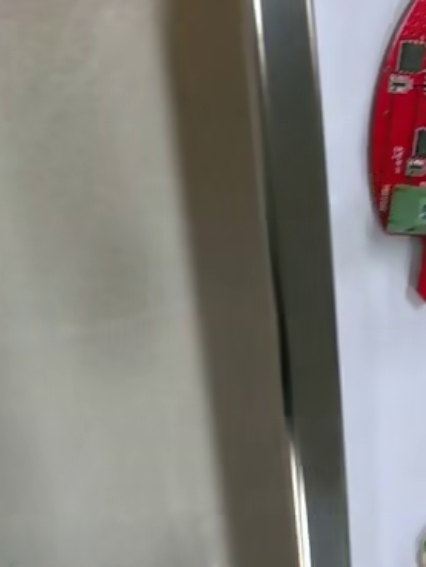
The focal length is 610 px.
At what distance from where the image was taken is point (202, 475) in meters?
0.148

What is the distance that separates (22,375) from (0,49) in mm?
66

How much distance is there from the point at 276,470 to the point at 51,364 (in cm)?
6.5

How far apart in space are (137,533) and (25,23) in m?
0.116

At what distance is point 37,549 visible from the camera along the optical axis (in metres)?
0.136

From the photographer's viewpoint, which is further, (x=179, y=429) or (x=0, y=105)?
(x=179, y=429)

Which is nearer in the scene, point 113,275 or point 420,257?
point 113,275

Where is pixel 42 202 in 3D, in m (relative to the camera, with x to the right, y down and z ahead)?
(-0.035, -0.017, 0.123)

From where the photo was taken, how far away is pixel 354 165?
14.7 centimetres

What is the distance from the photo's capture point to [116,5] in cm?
12.1

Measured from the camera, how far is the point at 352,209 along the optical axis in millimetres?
149

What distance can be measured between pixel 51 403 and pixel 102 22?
8.0 cm

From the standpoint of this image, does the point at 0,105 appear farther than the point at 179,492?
No

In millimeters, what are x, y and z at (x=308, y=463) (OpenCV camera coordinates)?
(24, 45, 153)

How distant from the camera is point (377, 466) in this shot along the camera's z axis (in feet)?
0.546

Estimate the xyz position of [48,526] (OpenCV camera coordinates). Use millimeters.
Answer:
(-38, 57, 136)

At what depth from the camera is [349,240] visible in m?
0.150

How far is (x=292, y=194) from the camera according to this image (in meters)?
0.138

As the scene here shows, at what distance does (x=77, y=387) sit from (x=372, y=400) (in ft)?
0.255

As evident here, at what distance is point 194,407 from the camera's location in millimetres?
144

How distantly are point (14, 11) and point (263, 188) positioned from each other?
2.45 inches
